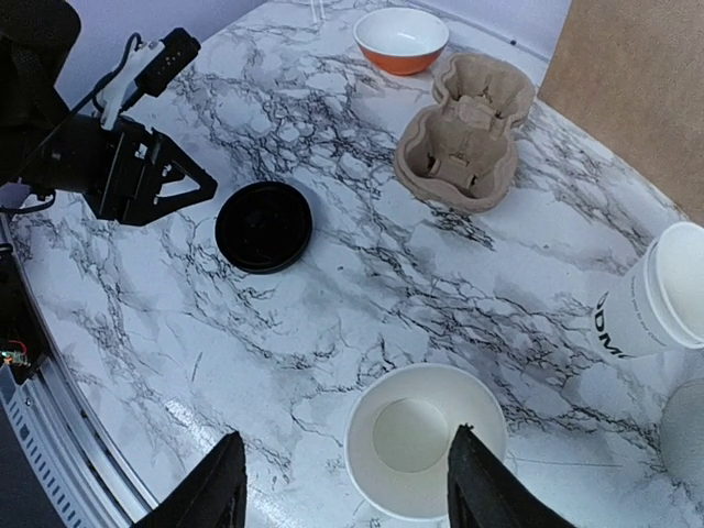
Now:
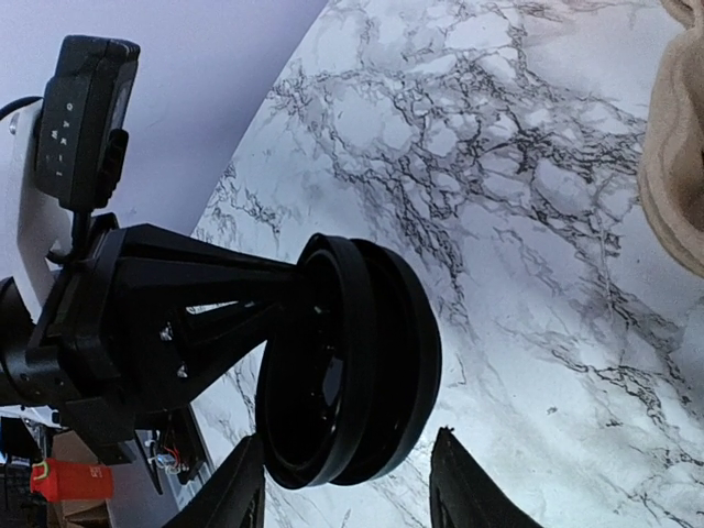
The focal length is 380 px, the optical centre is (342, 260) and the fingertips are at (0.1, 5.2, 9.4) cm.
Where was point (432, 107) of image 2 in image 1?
[288, 115]
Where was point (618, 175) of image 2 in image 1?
[385, 165]
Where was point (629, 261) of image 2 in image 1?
[384, 202]
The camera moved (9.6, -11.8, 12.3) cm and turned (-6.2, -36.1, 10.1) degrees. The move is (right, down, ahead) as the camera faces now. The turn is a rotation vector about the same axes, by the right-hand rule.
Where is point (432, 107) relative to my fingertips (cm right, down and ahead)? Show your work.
Match in image 1: (288, 115)
Lens distortion: too large to triangulate
Depth: about 25.3 cm
Right of the camera: about 6.5 cm
Down from the camera: about -11.0 cm
From the fingertips = (right, down, depth) - fingertips = (6.5, -11.0, 25.3) - (0.1, 5.2, 9.4) = (6.4, -16.2, 15.9) cm
Between the fingers? no
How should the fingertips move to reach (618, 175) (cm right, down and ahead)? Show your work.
Match in image 1: (385, 165)
Lens distortion: too large to triangulate
Depth: about 15.6 cm
Right of the camera: about 14.2 cm
Down from the camera: about -4.4 cm
From the fingertips = (right, down, depth) - fingertips = (14.2, -4.4, 15.6) - (0.1, 5.2, 9.4) = (14.1, -9.6, 6.2) cm
Between the fingers? no
